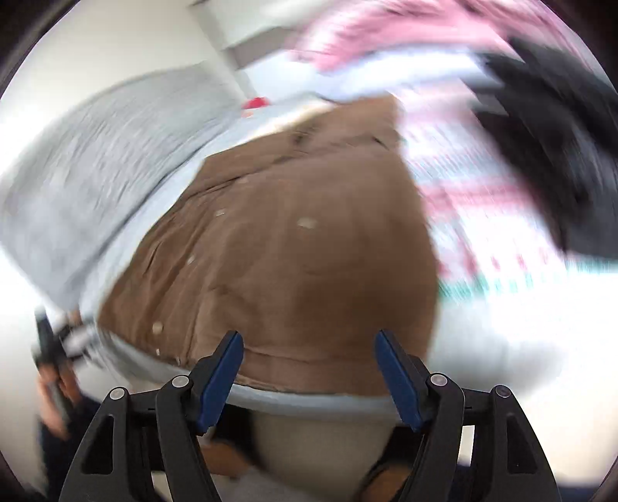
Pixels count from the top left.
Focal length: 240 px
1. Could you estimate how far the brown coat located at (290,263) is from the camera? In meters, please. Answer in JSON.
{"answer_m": 0.227}
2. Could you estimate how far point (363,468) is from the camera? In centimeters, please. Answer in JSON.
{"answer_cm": 36.9}
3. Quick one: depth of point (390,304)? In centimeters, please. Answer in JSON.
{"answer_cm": 17.3}
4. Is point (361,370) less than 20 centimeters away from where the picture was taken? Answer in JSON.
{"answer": true}
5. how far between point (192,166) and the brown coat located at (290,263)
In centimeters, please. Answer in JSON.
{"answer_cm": 92.6}
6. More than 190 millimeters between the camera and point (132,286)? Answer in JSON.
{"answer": true}
